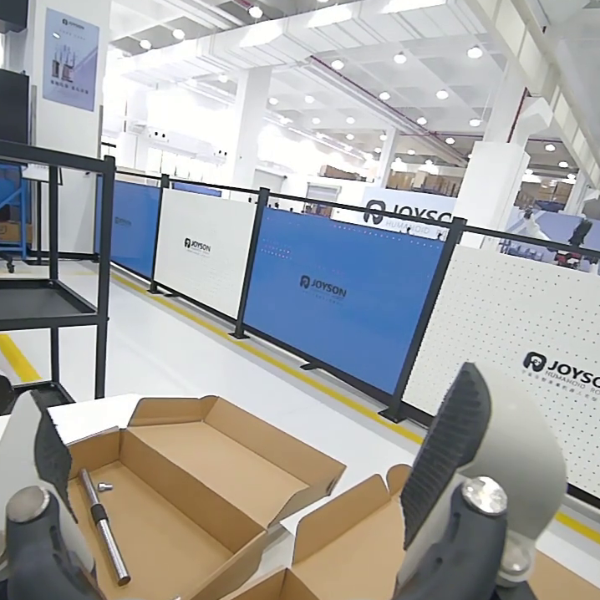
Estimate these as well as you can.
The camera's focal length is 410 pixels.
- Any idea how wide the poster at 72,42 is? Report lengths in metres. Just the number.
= 0.32
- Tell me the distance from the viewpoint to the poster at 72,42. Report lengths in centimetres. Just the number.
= 251
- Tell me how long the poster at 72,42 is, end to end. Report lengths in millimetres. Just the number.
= 546
